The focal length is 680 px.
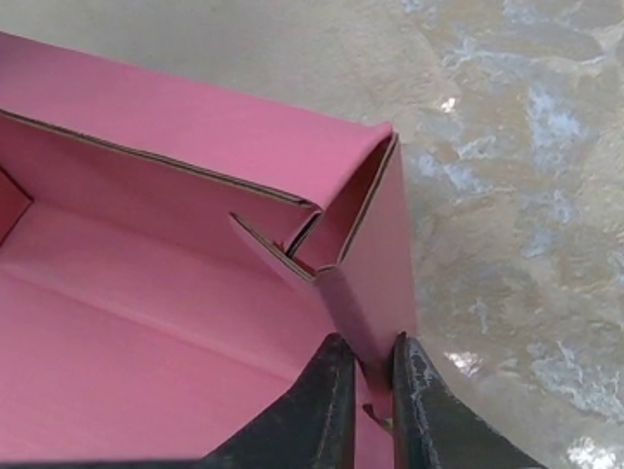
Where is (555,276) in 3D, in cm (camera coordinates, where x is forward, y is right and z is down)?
(17.2, 6.4, 1.1)

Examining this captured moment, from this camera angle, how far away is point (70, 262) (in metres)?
0.201

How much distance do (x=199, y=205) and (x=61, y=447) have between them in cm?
8.2

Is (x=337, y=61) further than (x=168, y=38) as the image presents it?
No

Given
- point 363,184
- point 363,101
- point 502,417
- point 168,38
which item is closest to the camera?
point 363,184

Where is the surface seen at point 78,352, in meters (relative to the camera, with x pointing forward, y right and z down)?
(0.190, -0.063, 0.032)

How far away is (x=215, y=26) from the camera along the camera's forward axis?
256 millimetres

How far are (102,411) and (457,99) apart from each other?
0.443ft

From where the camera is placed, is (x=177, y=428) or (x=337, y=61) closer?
(x=177, y=428)

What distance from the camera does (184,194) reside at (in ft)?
0.469

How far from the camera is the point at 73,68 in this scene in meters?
0.122

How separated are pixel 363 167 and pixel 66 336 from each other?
0.406ft

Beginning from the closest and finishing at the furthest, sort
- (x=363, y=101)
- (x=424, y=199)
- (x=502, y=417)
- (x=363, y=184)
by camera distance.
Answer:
(x=363, y=184) < (x=502, y=417) < (x=424, y=199) < (x=363, y=101)

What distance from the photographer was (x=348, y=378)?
0.119 metres

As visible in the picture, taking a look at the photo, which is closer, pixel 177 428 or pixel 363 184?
pixel 363 184

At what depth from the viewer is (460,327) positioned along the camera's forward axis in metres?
0.174

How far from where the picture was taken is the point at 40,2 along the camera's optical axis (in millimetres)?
296

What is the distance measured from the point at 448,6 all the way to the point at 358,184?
5.79 inches

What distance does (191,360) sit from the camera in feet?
0.597

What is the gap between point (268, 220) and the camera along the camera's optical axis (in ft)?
0.365

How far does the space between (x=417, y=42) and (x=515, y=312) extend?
9.9 centimetres

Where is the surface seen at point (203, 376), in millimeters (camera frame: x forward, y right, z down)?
(179, -28, 37)

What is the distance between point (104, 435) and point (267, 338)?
0.161ft
